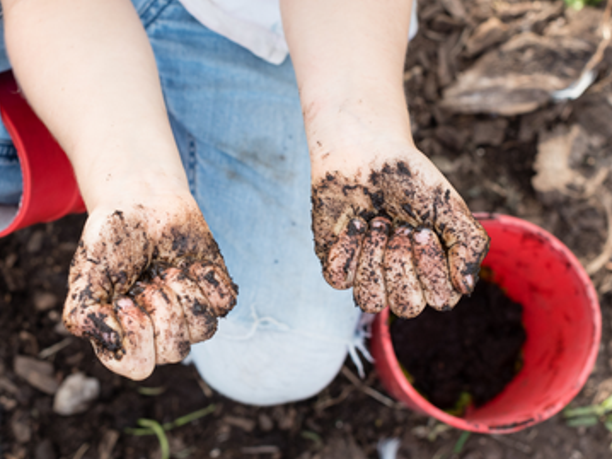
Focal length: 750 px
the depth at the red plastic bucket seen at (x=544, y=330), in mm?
That's 479 mm.
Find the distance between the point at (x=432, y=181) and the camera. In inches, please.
12.3 in or so.
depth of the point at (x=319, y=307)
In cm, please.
Approximately 42.4 cm.
